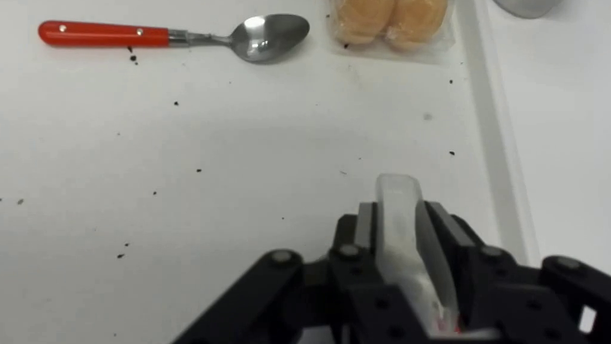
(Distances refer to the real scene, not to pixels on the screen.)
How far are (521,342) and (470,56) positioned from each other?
36.9 cm

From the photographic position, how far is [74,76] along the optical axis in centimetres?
31.7

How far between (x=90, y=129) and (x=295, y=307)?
25.3 cm

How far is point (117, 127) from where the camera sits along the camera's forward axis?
314 millimetres

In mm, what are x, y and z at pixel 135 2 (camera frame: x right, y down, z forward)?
(-130, -129, 342)

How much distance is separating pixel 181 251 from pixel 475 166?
250 mm

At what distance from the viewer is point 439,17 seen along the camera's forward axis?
347 millimetres

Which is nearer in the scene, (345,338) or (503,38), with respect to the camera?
(345,338)

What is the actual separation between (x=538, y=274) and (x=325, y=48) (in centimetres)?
28.8

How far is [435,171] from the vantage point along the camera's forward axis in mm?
364

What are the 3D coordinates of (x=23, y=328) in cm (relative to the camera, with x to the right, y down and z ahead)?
(-17.1, 9.5, 26.8)

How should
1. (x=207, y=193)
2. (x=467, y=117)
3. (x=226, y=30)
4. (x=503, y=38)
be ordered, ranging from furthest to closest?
(x=503, y=38) → (x=467, y=117) → (x=226, y=30) → (x=207, y=193)

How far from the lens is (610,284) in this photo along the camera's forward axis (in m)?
0.11

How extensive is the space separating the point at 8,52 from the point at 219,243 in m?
0.20

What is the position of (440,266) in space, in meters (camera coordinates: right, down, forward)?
(0.044, 0.030, 0.141)

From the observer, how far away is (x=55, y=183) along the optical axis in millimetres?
294

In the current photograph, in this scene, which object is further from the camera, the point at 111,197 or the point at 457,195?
the point at 457,195

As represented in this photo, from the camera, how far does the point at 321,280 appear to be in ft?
0.39

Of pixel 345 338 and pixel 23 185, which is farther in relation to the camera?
pixel 23 185

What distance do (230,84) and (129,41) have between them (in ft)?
0.25

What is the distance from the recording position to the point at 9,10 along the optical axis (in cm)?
31.8

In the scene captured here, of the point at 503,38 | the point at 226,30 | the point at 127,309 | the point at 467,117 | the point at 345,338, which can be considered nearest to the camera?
the point at 345,338

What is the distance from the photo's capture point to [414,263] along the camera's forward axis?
134 millimetres
